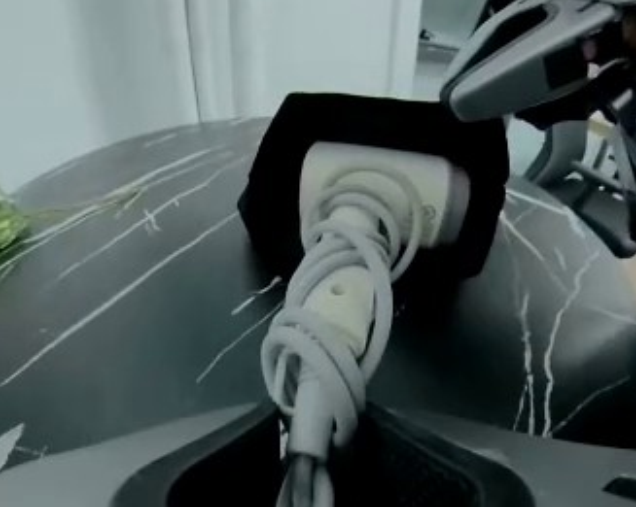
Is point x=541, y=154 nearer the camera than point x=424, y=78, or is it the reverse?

point x=541, y=154

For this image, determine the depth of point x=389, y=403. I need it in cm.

13.0 cm, roughly.

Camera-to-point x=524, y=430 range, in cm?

Roughly 11.4 cm.

